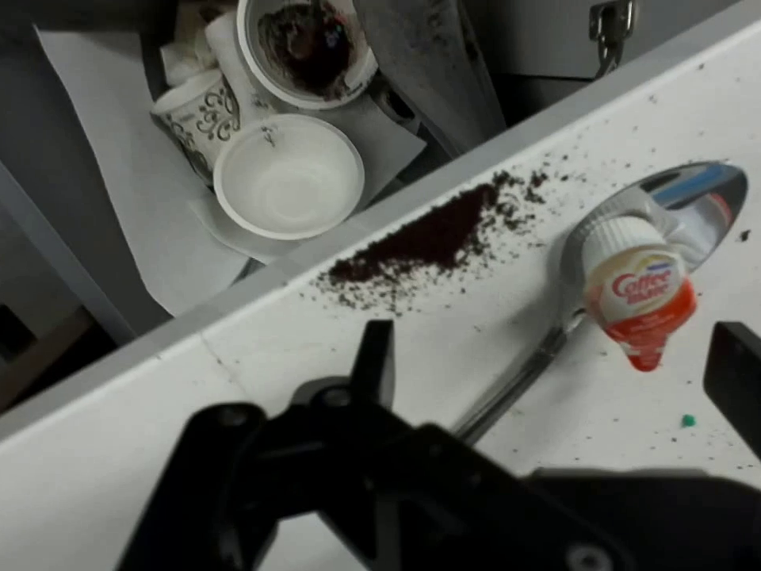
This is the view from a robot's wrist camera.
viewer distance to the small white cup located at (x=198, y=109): 24.9 inches
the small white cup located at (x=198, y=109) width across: 3.1 inches
